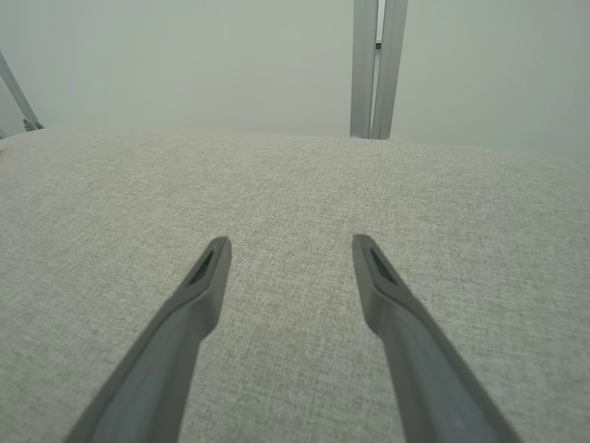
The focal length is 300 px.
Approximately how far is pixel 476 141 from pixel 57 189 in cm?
59.1

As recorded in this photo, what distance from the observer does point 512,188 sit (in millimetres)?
199

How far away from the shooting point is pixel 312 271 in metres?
0.150

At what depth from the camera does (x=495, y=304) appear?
13.0cm

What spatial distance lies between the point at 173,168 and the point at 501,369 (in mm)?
247

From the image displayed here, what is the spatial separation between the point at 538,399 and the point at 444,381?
0.070 meters

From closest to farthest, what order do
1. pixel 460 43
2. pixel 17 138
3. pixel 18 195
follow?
1. pixel 18 195
2. pixel 17 138
3. pixel 460 43

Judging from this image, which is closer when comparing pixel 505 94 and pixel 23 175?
pixel 23 175

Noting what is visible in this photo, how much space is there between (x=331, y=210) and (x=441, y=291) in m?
0.077

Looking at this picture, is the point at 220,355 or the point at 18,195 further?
the point at 18,195

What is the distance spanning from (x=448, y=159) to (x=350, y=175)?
0.084 metres

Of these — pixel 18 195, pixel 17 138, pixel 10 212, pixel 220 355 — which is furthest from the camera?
pixel 17 138

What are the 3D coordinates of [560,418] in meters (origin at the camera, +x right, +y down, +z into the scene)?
(0.085, 0.063, 0.096)

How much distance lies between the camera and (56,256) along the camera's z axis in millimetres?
172

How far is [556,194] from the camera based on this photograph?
192mm

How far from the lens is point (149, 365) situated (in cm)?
6.1

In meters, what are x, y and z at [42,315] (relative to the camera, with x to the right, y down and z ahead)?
(-0.124, 0.046, 0.140)

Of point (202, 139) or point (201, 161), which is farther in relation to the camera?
point (202, 139)

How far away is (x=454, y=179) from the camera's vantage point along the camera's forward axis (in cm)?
21.3

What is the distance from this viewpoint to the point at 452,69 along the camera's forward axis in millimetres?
474

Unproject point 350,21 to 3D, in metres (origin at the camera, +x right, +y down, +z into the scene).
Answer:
(0.087, -0.317, 0.478)

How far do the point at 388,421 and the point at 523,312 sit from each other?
0.243 feet

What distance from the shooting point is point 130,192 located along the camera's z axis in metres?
0.224
